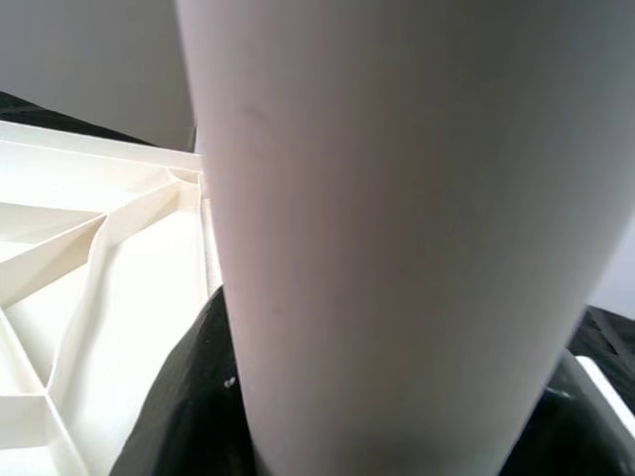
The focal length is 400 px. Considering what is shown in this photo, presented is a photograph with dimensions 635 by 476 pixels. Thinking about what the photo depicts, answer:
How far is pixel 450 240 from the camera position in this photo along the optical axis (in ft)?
0.15

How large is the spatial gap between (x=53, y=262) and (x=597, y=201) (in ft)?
1.07

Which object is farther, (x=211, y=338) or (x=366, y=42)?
(x=211, y=338)

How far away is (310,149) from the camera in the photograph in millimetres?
45

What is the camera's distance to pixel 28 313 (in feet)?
0.79

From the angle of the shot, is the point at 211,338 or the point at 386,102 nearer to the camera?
the point at 386,102

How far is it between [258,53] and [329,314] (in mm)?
33

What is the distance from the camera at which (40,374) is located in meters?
0.20

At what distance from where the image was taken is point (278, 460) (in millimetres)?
61

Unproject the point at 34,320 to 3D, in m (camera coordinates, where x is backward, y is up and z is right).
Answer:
(-0.237, -0.052, -0.168)

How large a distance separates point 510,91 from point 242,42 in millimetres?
29

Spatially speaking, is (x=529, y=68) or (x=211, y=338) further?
(x=211, y=338)

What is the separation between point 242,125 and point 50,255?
0.30 meters

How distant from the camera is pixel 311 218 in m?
0.05

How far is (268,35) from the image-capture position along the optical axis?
4.2cm

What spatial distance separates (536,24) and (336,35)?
0.063 ft

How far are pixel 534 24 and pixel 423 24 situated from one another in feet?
0.04

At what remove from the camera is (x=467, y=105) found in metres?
0.04

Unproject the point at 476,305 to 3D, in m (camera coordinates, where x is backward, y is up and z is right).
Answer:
(-0.051, -0.009, 0.020)

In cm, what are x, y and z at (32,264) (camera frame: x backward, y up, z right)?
(-27.1, -2.2, -19.4)

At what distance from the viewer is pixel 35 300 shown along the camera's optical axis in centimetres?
25.1
